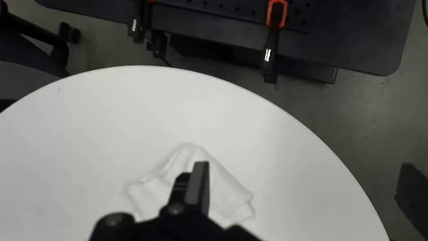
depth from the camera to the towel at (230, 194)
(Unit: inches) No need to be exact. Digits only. 21
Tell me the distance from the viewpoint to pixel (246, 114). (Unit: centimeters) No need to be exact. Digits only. 56
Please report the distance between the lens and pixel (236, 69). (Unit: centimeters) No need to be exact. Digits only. 133
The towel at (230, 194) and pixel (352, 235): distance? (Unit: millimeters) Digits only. 208
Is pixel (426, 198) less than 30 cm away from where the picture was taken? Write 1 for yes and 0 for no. 1
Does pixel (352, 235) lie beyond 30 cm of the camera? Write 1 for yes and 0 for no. 1
